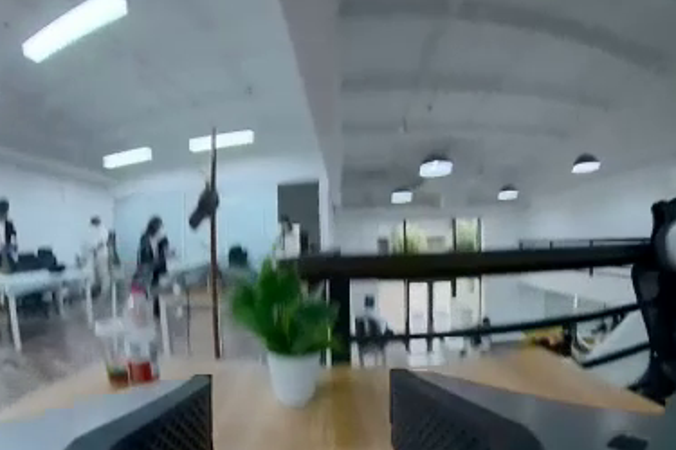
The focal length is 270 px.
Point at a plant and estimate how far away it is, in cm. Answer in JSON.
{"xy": [291, 319], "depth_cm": 46.6}
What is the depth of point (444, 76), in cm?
366.4
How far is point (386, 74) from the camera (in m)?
3.799
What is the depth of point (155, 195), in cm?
578.4
